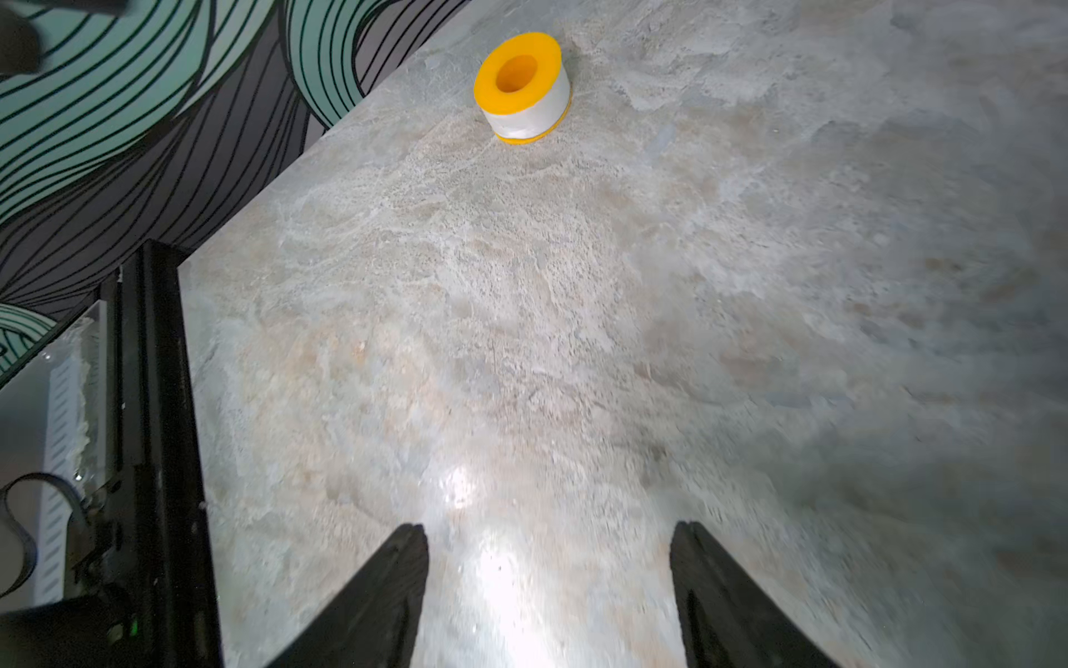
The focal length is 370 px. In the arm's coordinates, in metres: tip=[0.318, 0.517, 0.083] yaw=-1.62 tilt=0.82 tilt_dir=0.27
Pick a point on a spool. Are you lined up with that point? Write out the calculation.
Spool: pixel (520, 82)
Spot straight below the gripper: (601, 507)
Offset right in the image ~ -0.041 m
Offset up in the image ~ 0.231 m
Image right, in the arm's axes = (cos(yaw), sin(yaw)) = (cos(-1.62), sin(-1.62)) = (-0.049, -0.999)
Image up, in the arm's axes = (-sin(yaw), cos(yaw)) = (0.999, -0.049)
Move = offset right * image right + offset up * image up = -0.041 * (-0.049, -0.999) + 0.231 * (0.999, -0.049) = (0.233, 0.030) m
Goal = tip + move = (0.318, 0.517) + (0.233, 0.030) = (0.551, 0.547) m
Length of the move = sqrt(0.233**2 + 0.030**2) = 0.235 m
Lined up (within 0.02 m)? 0.235 >= 0.02, so no
